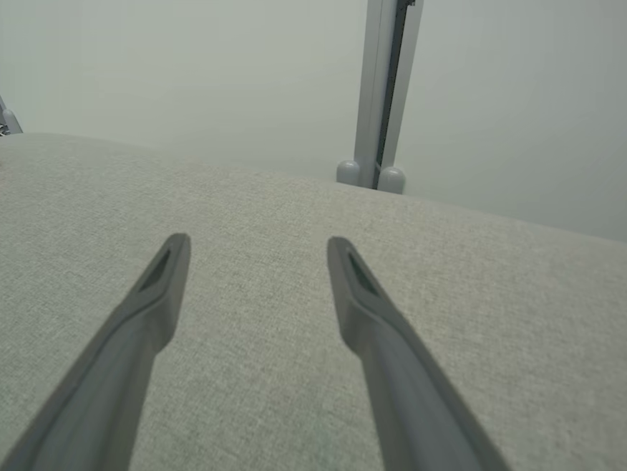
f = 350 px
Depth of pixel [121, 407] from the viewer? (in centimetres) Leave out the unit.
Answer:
5.8
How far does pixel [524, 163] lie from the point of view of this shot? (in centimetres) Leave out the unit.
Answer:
50.8
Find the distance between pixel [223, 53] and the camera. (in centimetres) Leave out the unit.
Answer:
55.7
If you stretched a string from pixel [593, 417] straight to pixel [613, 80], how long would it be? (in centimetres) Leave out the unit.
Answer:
42.0
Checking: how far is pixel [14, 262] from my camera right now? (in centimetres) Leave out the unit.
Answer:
21.3
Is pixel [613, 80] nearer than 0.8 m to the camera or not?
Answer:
yes
